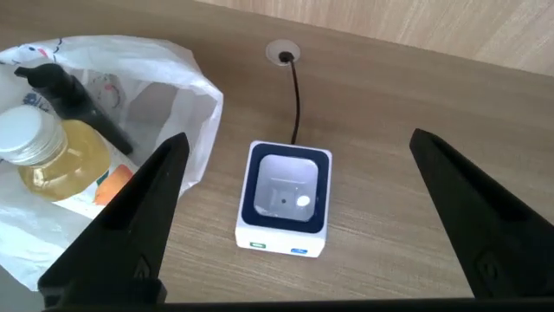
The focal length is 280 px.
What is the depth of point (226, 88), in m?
0.44
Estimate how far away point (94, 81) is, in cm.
38.6
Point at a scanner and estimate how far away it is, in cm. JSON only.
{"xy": [286, 201], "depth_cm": 29.1}
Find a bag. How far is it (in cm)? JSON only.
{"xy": [173, 95], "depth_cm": 40.3}
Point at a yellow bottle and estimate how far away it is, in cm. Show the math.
Position in the image: (48, 152)
Edge pixels: (27, 188), (85, 124)
Span in pixels = √((85 − 27)² + (188 − 124)²) = 86 px
Actual span ≈ 6.3 cm
Depth = focal length × actual span ÷ span in pixels = 280 × 6.3 ÷ 86 = 20.5 cm
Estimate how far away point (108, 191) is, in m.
0.24
